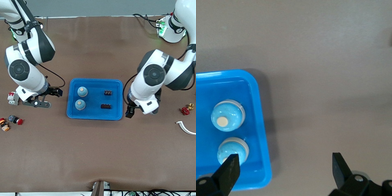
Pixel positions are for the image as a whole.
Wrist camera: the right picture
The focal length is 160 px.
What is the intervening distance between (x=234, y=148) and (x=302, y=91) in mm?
182

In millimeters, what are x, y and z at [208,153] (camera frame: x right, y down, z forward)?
(-196, 128, 361)

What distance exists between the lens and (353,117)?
342 millimetres

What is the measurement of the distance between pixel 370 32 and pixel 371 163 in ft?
0.957

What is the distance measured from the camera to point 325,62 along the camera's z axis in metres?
0.314

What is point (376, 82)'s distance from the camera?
1.058 feet

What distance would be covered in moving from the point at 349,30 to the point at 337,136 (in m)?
0.222

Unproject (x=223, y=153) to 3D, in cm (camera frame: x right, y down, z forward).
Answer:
(-14.3, 11.3, 32.1)

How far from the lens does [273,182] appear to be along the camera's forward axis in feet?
1.259

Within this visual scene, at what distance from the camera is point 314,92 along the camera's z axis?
32.8 cm

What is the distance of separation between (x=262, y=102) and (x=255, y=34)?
0.134 meters

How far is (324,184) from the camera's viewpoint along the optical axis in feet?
1.265

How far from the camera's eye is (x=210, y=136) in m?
0.350

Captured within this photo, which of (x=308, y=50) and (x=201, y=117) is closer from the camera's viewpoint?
(x=308, y=50)

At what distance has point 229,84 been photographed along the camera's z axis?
321 mm

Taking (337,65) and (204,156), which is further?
(204,156)

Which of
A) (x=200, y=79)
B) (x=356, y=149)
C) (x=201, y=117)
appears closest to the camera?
(x=200, y=79)
